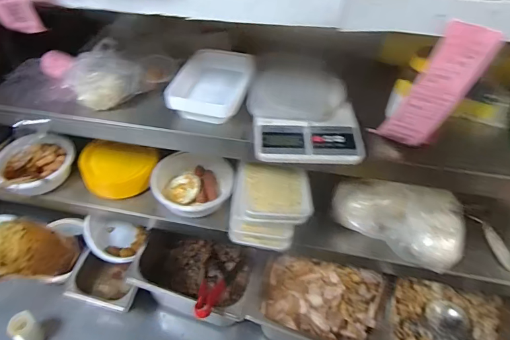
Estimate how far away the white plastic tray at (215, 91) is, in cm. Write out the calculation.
Edges: (164, 89), (247, 89)
True size ≈ 14.6 cm
Size in the image = 247 - 164 = 83 px
Focal length ≈ 390 px
Distance from the camera = focal length × true size / size in the image = 390 × 14.6 / 83 = 68.6 cm
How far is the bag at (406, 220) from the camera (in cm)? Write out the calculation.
Edges: (332, 213), (465, 234)
True size ≈ 25.2 cm
Size in the image = √((465 - 332)² + (234 - 213)²) = 135 px
Distance from the camera = focal length × true size / size in the image = 390 × 25.2 / 135 = 72.8 cm
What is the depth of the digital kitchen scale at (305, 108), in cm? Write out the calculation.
Edges: (247, 108), (354, 109)
True size ≈ 17.5 cm
Size in the image = √((354 - 247)² + (109 - 108)²) = 107 px
Distance from the camera = focal length × true size / size in the image = 390 × 17.5 / 107 = 63.8 cm
